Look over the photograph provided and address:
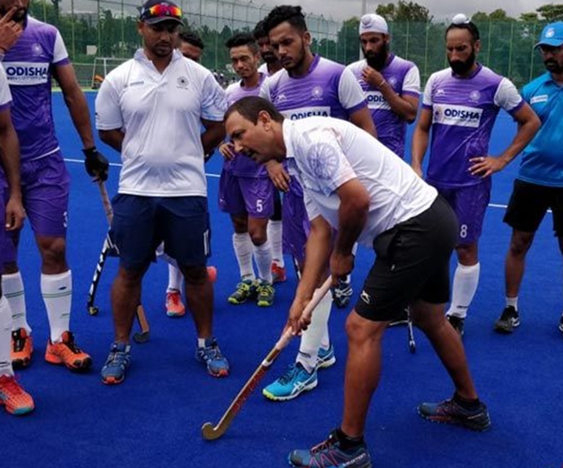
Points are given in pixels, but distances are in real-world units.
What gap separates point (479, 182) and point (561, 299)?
5.42ft

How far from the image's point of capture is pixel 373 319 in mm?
3051

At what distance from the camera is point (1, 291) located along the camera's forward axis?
12.2ft

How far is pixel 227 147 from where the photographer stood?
487 centimetres

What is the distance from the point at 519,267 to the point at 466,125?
1.15 metres

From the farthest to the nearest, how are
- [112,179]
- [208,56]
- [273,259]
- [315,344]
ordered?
[208,56] → [112,179] → [273,259] → [315,344]

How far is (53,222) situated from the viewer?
4144 millimetres

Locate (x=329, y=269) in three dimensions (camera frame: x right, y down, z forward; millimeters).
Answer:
(264, 193, 3740)

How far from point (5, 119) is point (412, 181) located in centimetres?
214

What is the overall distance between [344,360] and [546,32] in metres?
2.67

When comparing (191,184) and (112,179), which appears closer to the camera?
(191,184)

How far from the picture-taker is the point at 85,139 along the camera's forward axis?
436 cm

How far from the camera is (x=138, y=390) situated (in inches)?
157

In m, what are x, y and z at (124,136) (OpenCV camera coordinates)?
(-0.95, -0.59, 4.11)

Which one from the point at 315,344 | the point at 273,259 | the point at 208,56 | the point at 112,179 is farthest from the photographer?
the point at 208,56

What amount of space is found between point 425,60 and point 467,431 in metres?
39.0

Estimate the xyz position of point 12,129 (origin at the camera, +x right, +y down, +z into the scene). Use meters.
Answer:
(-1.45, -0.56, 3.65)

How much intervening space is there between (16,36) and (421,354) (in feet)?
10.4

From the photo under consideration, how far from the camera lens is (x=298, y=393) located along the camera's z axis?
12.9 ft

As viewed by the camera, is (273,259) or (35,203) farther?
(273,259)

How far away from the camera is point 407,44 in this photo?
40122 mm

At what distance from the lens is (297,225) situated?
4.28 meters

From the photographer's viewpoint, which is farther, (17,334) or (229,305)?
(229,305)
